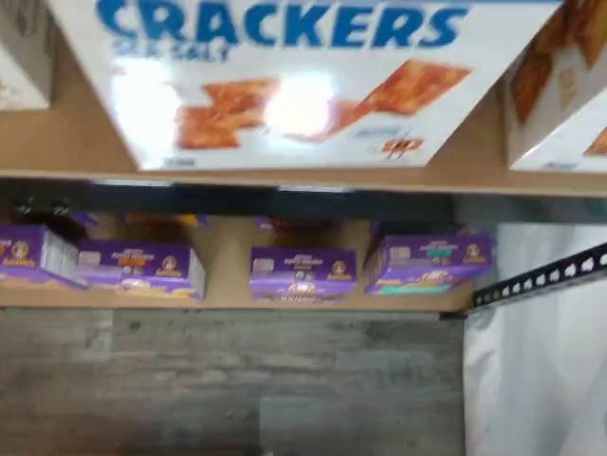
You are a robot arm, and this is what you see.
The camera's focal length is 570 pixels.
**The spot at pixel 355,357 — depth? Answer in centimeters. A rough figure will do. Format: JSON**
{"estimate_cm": 98}

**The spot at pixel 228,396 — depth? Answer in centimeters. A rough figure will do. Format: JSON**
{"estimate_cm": 96}

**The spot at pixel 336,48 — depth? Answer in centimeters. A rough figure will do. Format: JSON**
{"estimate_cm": 18}

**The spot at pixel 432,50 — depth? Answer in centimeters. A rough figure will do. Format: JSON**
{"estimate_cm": 18}

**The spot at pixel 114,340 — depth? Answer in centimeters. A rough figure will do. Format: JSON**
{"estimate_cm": 96}

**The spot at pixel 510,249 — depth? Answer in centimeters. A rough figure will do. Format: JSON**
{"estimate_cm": 97}

